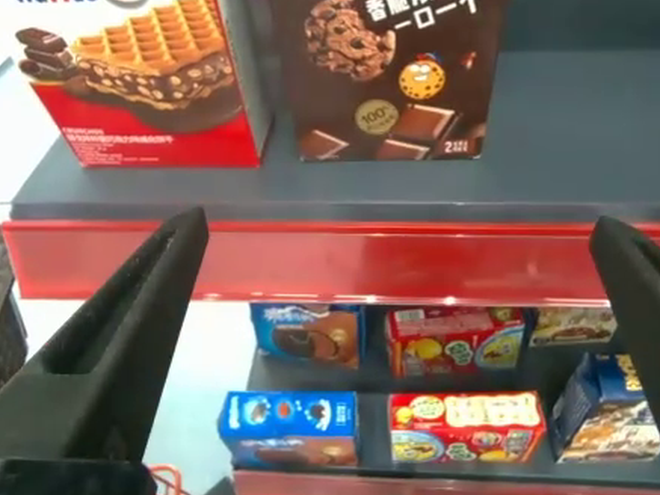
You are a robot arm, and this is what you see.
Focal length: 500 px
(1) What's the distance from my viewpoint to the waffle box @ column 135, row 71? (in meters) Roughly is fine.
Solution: About 0.20 meters.
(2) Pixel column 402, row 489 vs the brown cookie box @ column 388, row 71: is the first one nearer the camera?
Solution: No
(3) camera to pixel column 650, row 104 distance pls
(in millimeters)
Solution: It's roughly 242 millimeters from the lens.
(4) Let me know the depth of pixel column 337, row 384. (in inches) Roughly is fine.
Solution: Somewhere near 21 inches.
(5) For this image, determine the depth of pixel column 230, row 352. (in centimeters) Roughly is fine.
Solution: About 59 centimeters.
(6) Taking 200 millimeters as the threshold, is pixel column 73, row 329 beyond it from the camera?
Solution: No
